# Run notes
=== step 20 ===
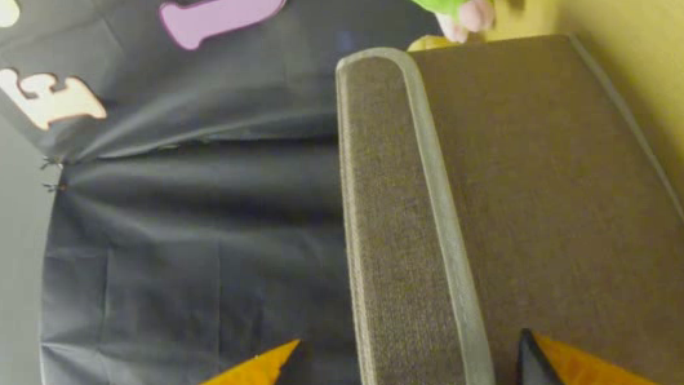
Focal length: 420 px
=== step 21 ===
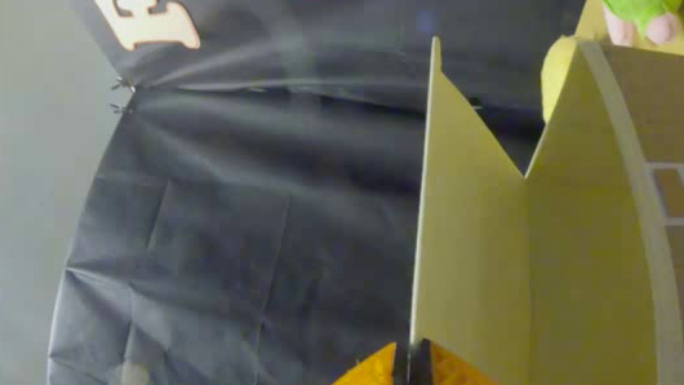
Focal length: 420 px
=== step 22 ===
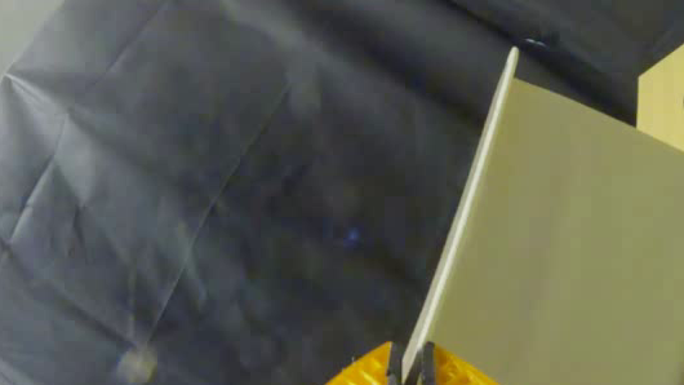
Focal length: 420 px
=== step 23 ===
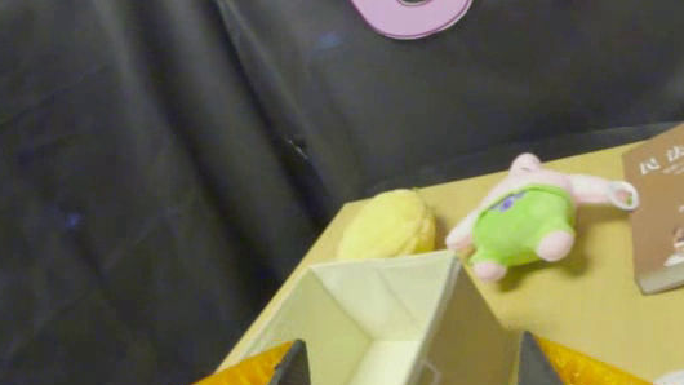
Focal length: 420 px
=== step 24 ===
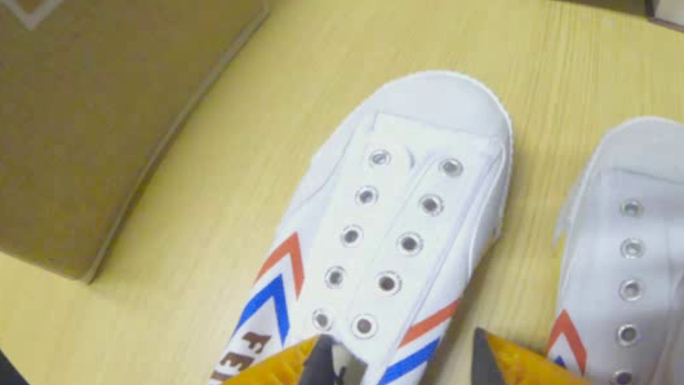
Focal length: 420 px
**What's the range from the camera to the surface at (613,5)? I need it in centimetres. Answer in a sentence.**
From the viewpoint of this photo, the surface at (613,5) is 23.3 centimetres away.

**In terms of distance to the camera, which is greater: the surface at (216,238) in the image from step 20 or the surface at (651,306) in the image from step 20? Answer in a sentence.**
Ranking the surface at (216,238) in the image from step 20 and the surface at (651,306) in the image from step 20 by depth, the farther comes out as the surface at (216,238) in the image from step 20.

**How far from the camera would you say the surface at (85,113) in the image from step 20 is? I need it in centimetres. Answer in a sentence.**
In camera coordinates, the surface at (85,113) in the image from step 20 has a depth of 111.0 centimetres.

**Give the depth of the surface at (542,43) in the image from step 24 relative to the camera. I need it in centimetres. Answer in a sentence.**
Measured from the camera, the surface at (542,43) in the image from step 24 is 24.1 centimetres away.

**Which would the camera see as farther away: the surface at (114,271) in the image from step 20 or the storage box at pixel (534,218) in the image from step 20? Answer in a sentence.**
Looking at the surface at (114,271) in the image from step 20 and the storage box at pixel (534,218) in the image from step 20, the one further back is the surface at (114,271) in the image from step 20.

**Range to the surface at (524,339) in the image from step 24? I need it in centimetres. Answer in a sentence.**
In camera coordinates, the surface at (524,339) in the image from step 24 has a depth of 17.1 centimetres.

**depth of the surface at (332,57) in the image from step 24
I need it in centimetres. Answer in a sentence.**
Seen from the camera, the surface at (332,57) in the image from step 24 lies at a depth of 28.9 centimetres.

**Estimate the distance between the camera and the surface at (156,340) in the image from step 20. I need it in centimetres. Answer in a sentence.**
The surface at (156,340) in the image from step 20 lies at roughly 91.9 centimetres from the camera.

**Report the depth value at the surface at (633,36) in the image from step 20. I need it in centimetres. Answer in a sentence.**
From where the picture was taken, the surface at (633,36) in the image from step 20 is about 19.6 centimetres away.

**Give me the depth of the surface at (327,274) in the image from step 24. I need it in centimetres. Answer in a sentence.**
Relative to the camera, the surface at (327,274) in the image from step 24 sits at a depth of 16.6 centimetres.

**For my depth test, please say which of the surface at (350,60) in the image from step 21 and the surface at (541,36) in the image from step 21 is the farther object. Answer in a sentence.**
When the surface at (350,60) in the image from step 21 and the surface at (541,36) in the image from step 21 are compared by camera distance, the farther is the surface at (350,60) in the image from step 21.

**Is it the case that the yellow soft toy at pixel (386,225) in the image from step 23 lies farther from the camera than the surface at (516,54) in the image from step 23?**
nope

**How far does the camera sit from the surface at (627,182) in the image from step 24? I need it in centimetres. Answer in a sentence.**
Measured from the camera, the surface at (627,182) in the image from step 24 is 14.1 centimetres away.

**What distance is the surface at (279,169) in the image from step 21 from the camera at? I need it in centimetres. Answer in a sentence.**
Relative to the camera, the surface at (279,169) in the image from step 21 sits at a depth of 105.5 centimetres.

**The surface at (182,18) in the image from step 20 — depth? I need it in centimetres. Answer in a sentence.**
The distance from the camera to the surface at (182,18) in the image from step 20 is 82.9 centimetres.

